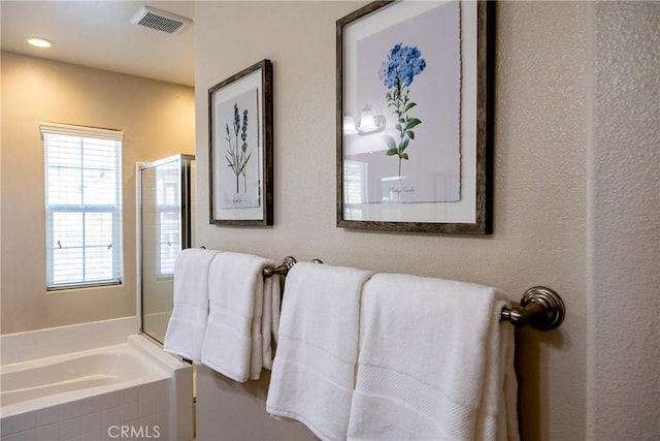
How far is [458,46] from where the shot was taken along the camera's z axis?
78 cm

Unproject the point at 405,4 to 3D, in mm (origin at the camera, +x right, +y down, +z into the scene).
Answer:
(164, -466, 885)

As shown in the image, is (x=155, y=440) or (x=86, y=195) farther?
(x=86, y=195)

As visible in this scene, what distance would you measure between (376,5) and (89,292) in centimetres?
300

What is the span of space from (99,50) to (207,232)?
1864 millimetres

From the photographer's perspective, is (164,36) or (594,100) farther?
(164,36)

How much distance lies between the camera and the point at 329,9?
110 centimetres

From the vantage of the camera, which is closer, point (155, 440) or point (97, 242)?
point (155, 440)

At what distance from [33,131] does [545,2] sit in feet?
10.5

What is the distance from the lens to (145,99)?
3262mm

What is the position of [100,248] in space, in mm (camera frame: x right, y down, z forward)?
(-1742, 211, 3107)

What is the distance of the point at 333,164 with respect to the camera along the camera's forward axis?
3.57ft

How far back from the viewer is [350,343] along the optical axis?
0.84m

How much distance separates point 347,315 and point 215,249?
91 centimetres

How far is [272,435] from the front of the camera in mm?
1266

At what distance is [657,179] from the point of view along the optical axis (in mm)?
509

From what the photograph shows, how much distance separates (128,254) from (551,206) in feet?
10.5

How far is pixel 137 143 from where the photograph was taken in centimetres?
322

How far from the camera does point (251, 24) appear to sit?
140cm

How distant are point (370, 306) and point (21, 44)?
300cm

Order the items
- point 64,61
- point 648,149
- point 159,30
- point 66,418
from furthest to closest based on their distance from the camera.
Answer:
point 64,61, point 159,30, point 66,418, point 648,149

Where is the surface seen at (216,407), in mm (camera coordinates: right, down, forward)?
(-432, 707, 1551)

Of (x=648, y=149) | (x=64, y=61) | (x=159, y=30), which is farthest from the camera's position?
(x=64, y=61)
